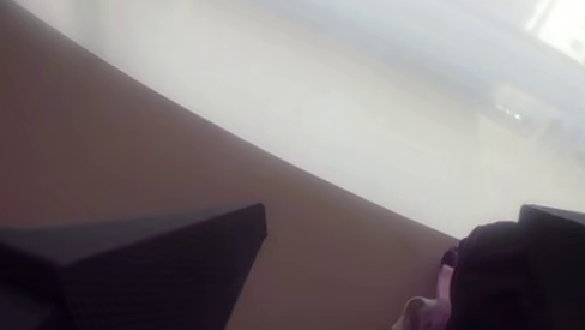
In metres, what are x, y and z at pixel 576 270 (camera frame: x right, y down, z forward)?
(0.055, 0.024, 0.067)

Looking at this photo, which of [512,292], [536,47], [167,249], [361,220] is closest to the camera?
[167,249]

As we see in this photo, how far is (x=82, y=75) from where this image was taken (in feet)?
1.97

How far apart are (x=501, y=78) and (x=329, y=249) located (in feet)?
1.03

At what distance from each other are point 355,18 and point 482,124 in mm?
238

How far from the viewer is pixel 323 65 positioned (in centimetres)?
61.0

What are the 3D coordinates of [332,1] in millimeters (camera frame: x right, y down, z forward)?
(48, -218, 523)

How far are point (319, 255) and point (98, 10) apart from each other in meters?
0.64

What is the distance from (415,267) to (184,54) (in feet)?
1.61

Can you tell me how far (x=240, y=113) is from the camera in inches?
23.99

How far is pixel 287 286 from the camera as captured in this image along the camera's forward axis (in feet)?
1.55

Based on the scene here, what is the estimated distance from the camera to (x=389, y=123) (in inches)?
24.66

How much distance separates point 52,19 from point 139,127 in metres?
0.41

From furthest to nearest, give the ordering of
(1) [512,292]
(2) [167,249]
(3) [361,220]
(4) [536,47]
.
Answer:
1. (3) [361,220]
2. (4) [536,47]
3. (1) [512,292]
4. (2) [167,249]

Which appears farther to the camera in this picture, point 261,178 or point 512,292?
point 261,178

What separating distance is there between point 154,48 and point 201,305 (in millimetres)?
660

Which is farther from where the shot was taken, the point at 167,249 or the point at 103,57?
the point at 103,57

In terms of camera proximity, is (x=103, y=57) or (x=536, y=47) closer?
(x=536, y=47)

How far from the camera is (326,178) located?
22.31 inches

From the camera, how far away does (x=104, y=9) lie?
0.74 m

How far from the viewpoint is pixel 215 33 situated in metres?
0.67

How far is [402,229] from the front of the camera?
0.53 m

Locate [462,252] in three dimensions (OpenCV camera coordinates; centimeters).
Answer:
(14.7, 8.2, 34.2)
